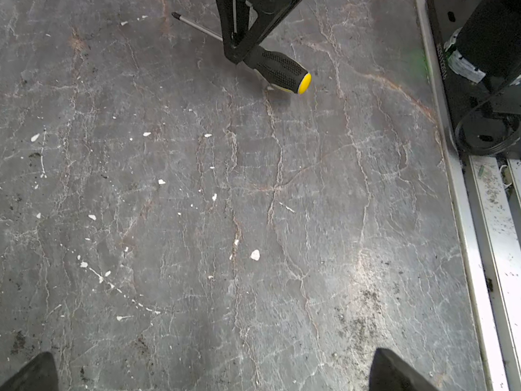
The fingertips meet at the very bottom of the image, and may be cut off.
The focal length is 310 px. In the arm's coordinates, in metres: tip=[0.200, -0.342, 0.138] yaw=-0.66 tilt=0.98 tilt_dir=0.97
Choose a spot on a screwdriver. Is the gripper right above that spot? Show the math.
Screwdriver: at (280, 68)
Going straight down, the gripper lands at: (226, 381)
Gap right in the image ≈ 0.055 m
Gap up in the image ≈ 0.223 m
Image right, in the arm's axes = (cos(yaw), sin(yaw)) = (cos(-0.66), sin(-0.66)) = (0.790, -0.613)
Image up, in the arm's axes = (-sin(yaw), cos(yaw)) = (0.613, 0.790)
Move = gap right * image right + gap up * image up = 0.055 * (0.790, -0.613) + 0.223 * (0.613, 0.790) = (0.180, 0.142) m
New position = tip + move = (0.200, -0.342) + (0.180, 0.142) = (0.380, -0.200) m
Distance to move = sqrt(0.180^2 + 0.142^2) = 0.229 m
Lined up (within 0.02 m)? 0.229 >= 0.02, so no
